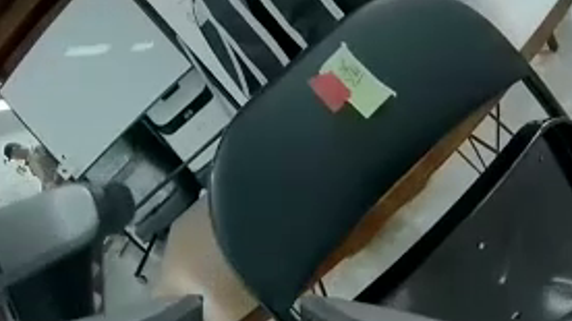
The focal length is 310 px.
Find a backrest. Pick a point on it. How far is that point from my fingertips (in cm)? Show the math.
Where the fingertips would meet: at (225, 293), depth ≈ 10.7 cm
Backrest: at (297, 170), depth ≈ 33.8 cm
Forward = object depth − fingertip depth = 33.8 − 10.7 = 23.1 cm
Right of the fingertips ≈ 6.5 cm
Down from the fingertips ≈ -2.7 cm
Straight-line distance = √(forward² + right² + down²) = √(23.1² + 6.5² + (-2.7)²) = 24.1 cm
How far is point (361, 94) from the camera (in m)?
0.332
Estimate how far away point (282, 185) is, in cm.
33.8
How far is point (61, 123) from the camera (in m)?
1.995
